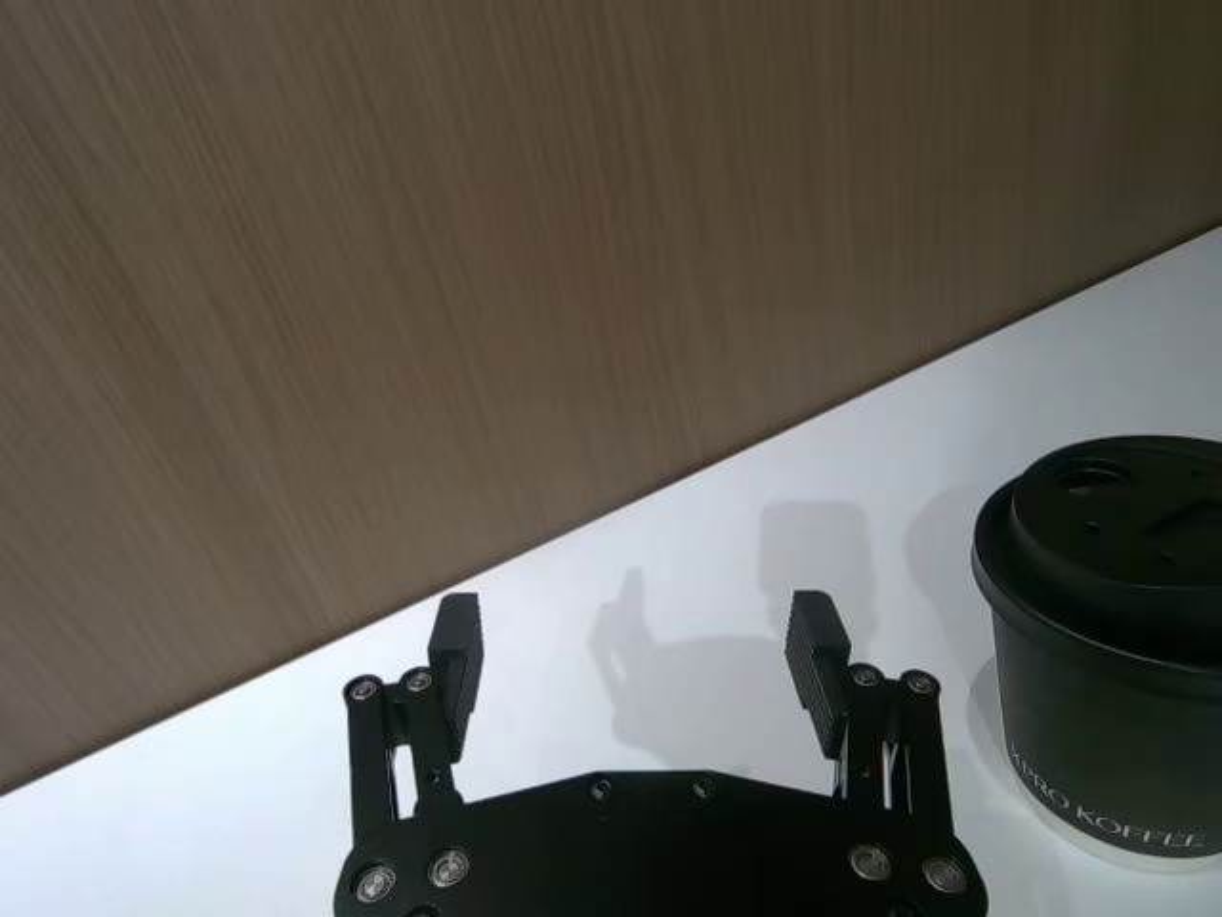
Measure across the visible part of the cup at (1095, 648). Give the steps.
Real span ≈ 11.7 cm
Opposite edges: (1095, 440), (1095, 839)
Apparent span = 839 − 440 = 399 px
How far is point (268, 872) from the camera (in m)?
0.28
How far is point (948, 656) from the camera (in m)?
0.30
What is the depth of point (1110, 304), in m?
0.53
